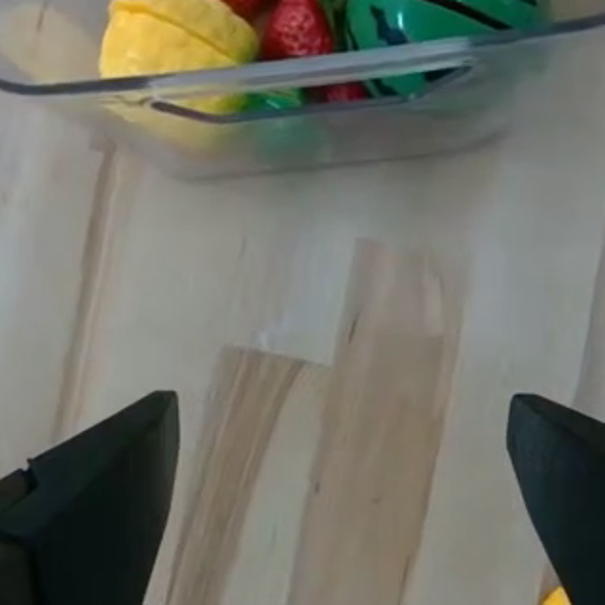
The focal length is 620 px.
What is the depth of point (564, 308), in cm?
22.1
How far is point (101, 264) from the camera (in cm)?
24.0
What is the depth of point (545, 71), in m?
0.226
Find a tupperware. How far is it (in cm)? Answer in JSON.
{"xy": [4, 8], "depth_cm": 25.0}
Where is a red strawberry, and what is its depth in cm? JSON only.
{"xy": [298, 31], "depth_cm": 20.2}
